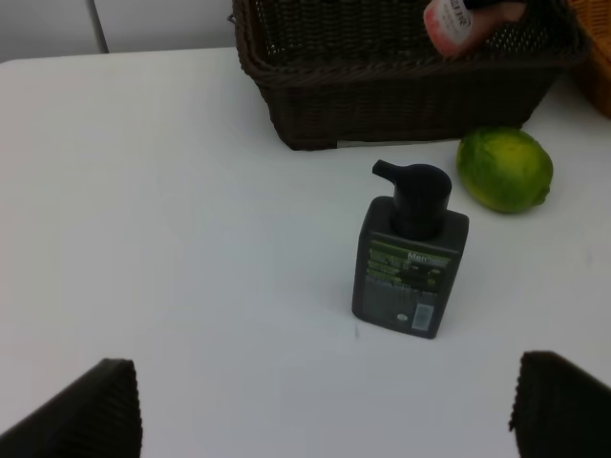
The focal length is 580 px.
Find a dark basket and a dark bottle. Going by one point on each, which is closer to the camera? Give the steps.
Dark basket: at (400, 106), depth ≈ 50.1 cm
Dark bottle: at (410, 258), depth ≈ 35.3 cm
Comparison: 35.3 < 50.1
Closer: dark bottle
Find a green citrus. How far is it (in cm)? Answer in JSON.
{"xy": [504, 170], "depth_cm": 46.1}
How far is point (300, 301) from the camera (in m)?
0.432
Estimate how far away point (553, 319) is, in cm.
42.5
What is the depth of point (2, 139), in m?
0.540
